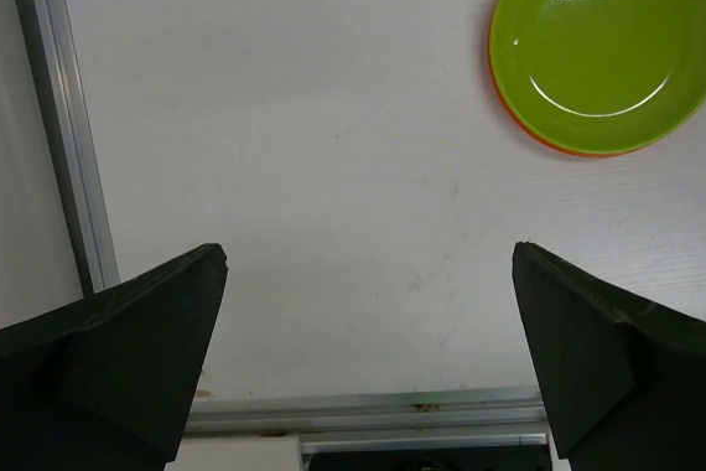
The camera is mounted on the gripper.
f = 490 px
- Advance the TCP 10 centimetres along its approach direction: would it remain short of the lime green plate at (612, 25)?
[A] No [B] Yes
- B
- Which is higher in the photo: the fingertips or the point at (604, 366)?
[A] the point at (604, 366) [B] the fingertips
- B
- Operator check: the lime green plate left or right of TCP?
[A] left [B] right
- B
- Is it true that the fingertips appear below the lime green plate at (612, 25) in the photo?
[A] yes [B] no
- A
